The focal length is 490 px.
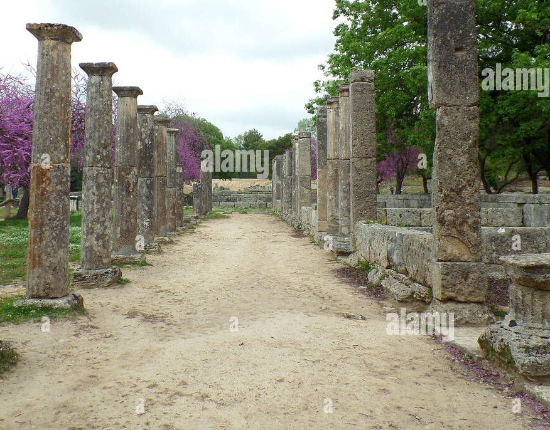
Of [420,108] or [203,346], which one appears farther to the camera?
[420,108]

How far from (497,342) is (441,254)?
1.77 meters

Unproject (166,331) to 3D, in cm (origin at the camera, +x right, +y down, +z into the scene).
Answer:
(-138, 147, 609)

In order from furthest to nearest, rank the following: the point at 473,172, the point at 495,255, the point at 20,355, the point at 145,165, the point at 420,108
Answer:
the point at 420,108 → the point at 145,165 → the point at 495,255 → the point at 473,172 → the point at 20,355

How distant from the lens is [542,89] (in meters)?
15.0

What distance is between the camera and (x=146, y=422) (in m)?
3.54

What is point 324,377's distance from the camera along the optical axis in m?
4.60

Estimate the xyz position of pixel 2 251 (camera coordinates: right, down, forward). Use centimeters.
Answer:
(-672, 90, 1151)

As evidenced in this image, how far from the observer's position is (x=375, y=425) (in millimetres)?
3662

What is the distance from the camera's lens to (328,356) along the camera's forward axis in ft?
17.1

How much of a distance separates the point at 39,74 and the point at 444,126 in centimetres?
561

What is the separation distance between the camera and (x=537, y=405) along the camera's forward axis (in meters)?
4.07

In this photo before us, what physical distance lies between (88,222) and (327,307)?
442 centimetres

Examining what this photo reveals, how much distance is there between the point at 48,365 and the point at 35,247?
2420mm

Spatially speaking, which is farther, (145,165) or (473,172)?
(145,165)

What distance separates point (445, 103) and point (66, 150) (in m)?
5.22

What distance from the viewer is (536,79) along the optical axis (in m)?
15.2

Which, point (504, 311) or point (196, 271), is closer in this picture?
point (504, 311)

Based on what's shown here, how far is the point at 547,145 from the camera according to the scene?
1784cm

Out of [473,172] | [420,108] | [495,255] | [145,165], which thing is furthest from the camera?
[420,108]

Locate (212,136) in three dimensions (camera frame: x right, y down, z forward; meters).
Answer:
(-6.85, -8.52, 52.06)

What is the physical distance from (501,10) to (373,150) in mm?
9960

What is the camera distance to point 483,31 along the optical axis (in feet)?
58.7
